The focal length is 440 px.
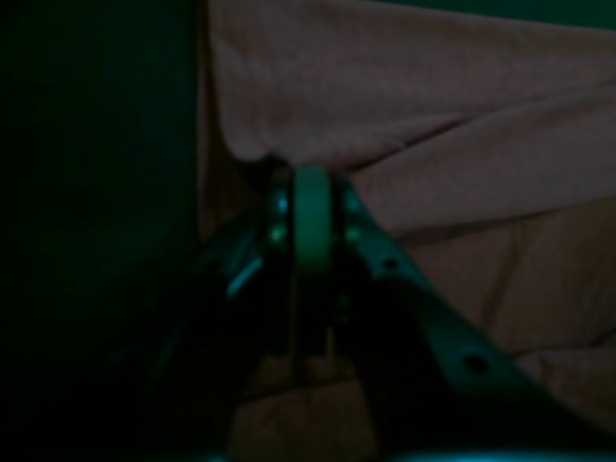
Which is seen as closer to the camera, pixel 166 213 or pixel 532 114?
pixel 166 213

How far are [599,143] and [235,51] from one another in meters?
0.227

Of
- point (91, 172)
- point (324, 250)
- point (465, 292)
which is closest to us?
point (324, 250)

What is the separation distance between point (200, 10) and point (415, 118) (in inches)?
4.51

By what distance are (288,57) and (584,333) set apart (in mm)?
235

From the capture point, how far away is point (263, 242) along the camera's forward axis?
9.4 cm

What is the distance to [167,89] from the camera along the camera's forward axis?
183 millimetres

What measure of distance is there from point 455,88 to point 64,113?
18.8 centimetres

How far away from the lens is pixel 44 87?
16.9cm

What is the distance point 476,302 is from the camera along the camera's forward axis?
0.792 feet

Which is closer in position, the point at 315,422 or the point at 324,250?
the point at 324,250

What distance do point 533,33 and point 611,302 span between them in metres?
0.170

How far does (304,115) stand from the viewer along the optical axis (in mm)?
203

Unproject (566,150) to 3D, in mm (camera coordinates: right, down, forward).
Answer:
(154, -48, 261)

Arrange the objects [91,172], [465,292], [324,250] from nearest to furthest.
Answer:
[324,250] < [91,172] < [465,292]

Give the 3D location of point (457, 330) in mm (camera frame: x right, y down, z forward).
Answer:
(23, 16, 70)

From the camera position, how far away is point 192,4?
0.186 metres

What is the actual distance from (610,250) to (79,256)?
29.5 centimetres

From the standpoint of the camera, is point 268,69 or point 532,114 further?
point 532,114

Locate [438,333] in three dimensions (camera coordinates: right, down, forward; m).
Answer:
(0.020, 0.016, 0.069)

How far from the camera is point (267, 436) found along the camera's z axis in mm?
196

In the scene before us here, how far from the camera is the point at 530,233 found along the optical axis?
0.254 metres

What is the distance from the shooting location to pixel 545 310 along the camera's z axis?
0.256m
